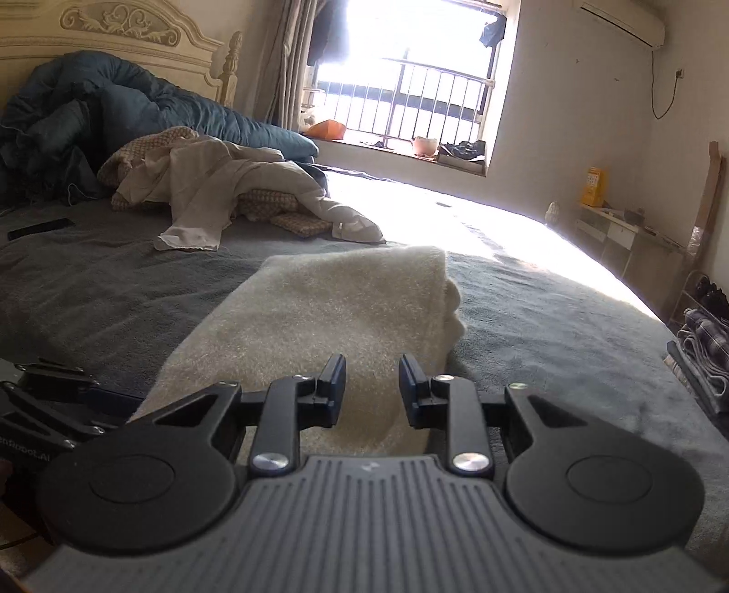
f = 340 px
[request] Where along the depth axis is the spot at pixel x=323, y=28, counting from the camera, in m? Use a full sentence.
[reply] The distance between the lens and the spot at pixel x=323, y=28 is 2.22 metres.
[request] Checking: how far is the spot at pixel x=389, y=82 from my camera right now, in m? Use a full sentence.
[reply] The spot at pixel x=389, y=82 appears at a camera distance of 2.80 metres.
[request] How far into the scene is the spot at pixel x=520, y=127, counting from the camera, in m? Use a full sentence.
[reply] Judging by eye, the spot at pixel x=520, y=127 is 2.06 metres from the camera.
[request] distance from camera to the spot at pixel x=195, y=57, in m? Use a full sentence.
[reply] Looking through the camera, the spot at pixel x=195, y=57 is about 1.40 metres away.
